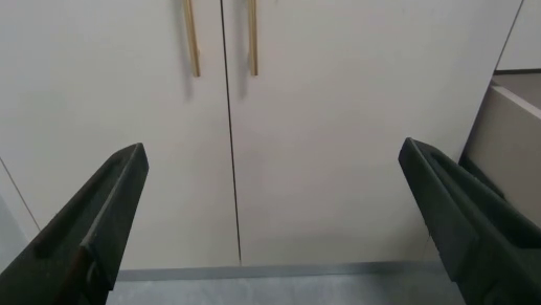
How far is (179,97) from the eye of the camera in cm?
53.6

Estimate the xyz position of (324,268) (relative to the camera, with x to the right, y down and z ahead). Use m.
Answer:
(0.143, 0.308, 0.908)

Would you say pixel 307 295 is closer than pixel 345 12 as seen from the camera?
No

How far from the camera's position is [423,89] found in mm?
570

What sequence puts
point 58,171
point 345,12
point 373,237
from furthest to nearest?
point 373,237 → point 58,171 → point 345,12

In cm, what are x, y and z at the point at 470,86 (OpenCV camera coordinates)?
(32.0, -10.5, 57.6)

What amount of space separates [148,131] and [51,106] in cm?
15.0

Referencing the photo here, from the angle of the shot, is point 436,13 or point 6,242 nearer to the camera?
point 436,13

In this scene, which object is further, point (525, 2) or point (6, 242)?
point (6, 242)

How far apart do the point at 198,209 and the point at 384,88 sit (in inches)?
15.96

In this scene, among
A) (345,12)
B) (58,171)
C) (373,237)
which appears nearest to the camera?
(345,12)

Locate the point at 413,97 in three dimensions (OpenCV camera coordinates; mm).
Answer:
(232, -88, 577)

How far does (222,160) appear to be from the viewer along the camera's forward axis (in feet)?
2.016

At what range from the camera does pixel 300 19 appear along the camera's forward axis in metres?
0.488

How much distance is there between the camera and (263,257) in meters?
0.783

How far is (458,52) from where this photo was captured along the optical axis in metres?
0.540

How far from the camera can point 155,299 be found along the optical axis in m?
0.848

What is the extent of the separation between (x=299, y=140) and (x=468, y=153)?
32.3 cm

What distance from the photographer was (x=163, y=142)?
1.904ft

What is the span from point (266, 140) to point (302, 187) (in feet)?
0.427

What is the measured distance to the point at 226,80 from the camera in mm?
529

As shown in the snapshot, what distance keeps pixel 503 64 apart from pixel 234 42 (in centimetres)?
41.5

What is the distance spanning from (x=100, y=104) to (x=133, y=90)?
0.059 metres
